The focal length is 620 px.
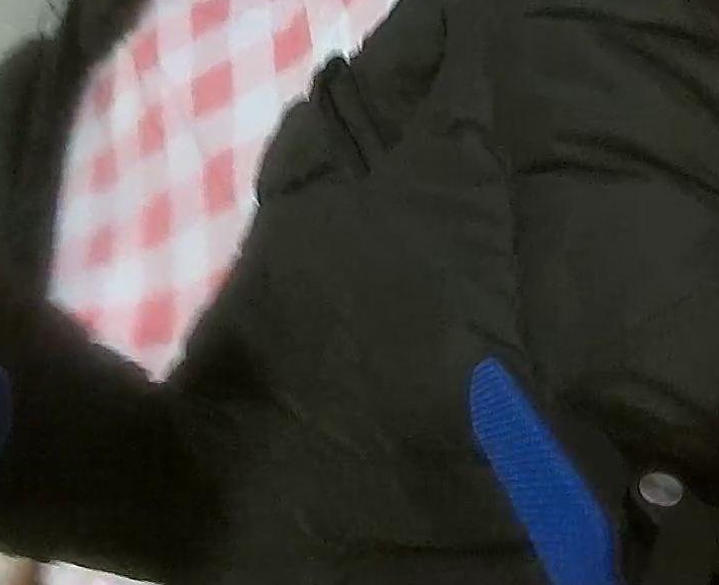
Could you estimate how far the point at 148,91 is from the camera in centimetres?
69.2

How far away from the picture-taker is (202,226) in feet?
1.952

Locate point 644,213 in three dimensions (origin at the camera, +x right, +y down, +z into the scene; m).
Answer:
(0.085, -0.020, 0.170)

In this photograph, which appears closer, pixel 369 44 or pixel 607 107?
pixel 607 107

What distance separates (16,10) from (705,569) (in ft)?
4.601

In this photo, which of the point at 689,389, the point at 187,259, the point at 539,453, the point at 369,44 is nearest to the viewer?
the point at 539,453

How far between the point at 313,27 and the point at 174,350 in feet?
1.093

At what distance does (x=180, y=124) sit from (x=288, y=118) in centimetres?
27.4

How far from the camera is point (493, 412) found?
11.5cm

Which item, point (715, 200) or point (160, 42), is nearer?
point (715, 200)

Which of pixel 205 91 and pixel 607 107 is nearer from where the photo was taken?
pixel 607 107

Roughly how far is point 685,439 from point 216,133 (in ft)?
1.823

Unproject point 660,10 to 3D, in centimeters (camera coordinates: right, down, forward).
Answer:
(9.8, -8.1, 16.4)

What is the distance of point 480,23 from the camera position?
0.266 metres

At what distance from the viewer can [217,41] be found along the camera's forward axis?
0.644 m

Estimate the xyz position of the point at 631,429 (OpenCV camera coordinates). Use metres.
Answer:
(0.075, 0.039, 0.157)

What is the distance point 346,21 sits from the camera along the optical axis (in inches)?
19.37

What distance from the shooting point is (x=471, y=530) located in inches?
7.79

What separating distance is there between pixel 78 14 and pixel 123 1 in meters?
0.091

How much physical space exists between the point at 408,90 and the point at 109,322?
1.512 ft

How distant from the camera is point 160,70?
685 mm

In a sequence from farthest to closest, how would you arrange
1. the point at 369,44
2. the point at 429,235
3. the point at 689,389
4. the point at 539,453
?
the point at 369,44
the point at 429,235
the point at 689,389
the point at 539,453

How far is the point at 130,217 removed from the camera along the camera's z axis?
682 millimetres
